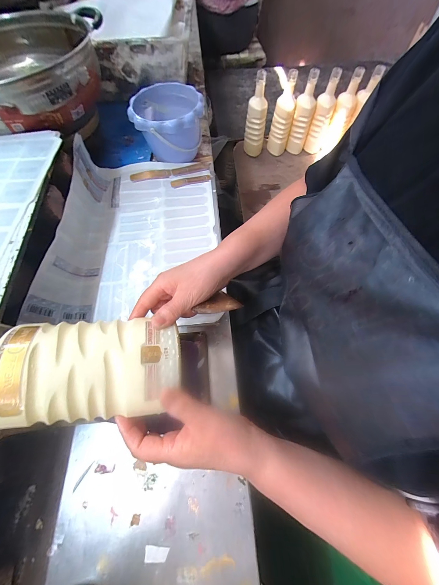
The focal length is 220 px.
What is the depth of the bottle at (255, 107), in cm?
85.0
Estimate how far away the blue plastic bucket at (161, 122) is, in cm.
51.4
